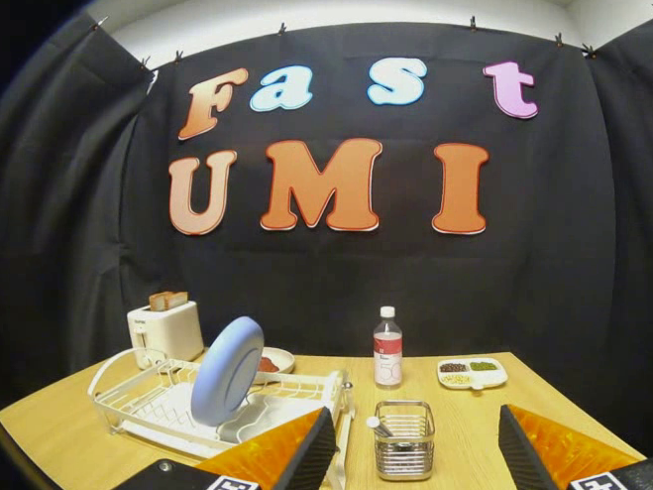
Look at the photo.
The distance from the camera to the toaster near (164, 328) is 68 cm.
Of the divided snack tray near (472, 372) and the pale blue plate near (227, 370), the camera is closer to the pale blue plate.
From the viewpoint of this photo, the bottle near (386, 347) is 59 cm away.
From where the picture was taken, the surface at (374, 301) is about 88 cm away.
